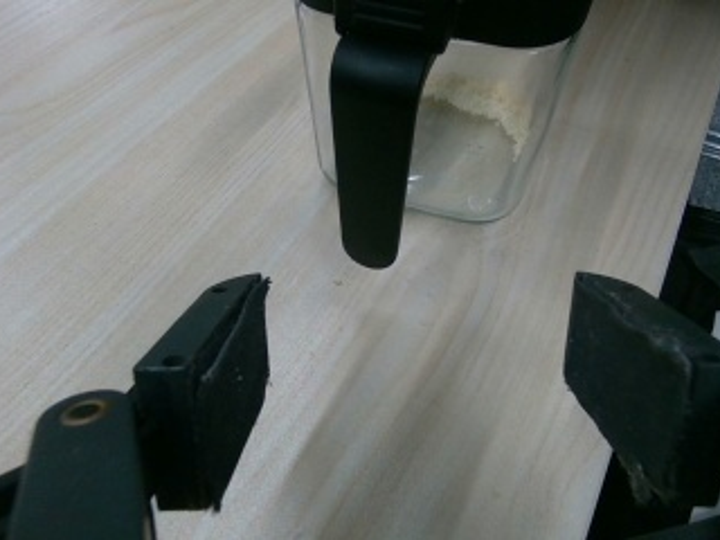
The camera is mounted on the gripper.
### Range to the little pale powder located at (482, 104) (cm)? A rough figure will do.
~12cm

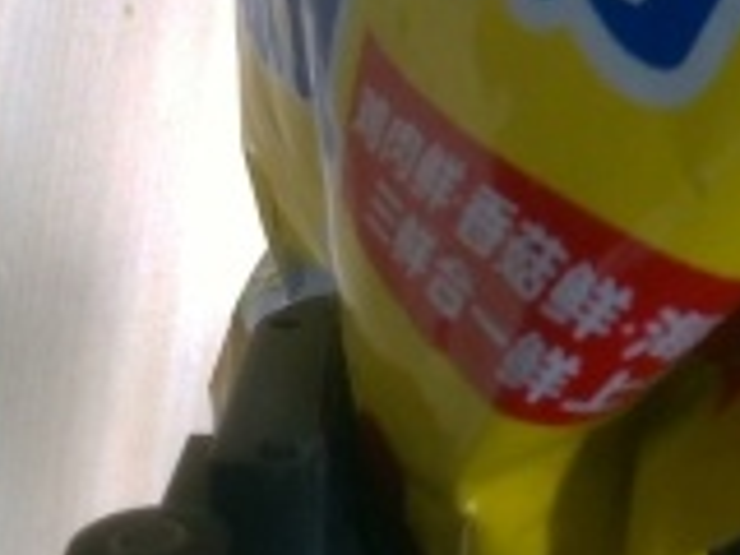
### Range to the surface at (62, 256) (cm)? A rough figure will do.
~21cm

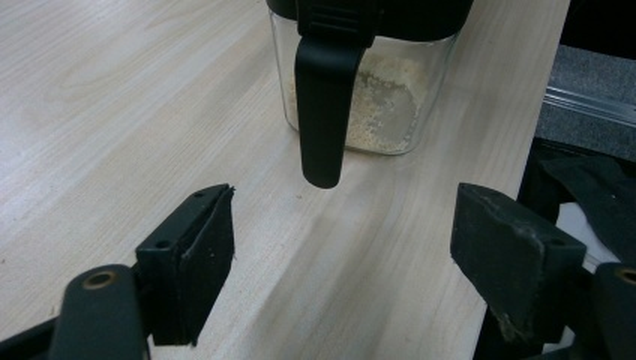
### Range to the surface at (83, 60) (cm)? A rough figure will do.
~22cm

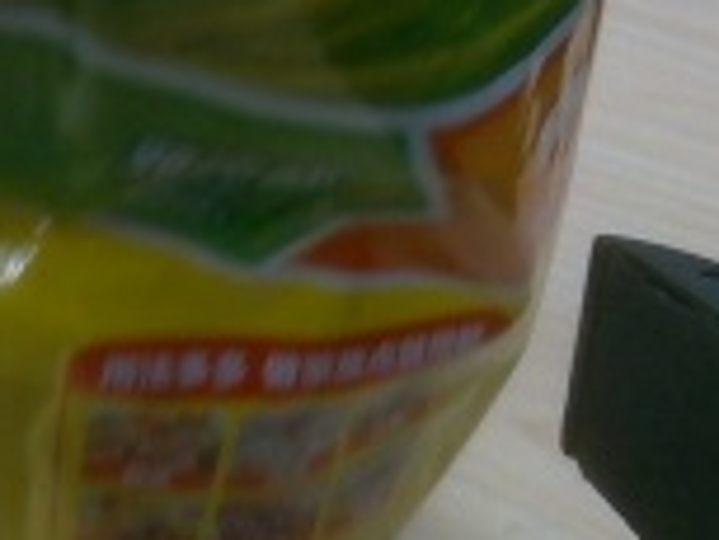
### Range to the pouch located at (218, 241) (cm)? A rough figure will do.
~10cm

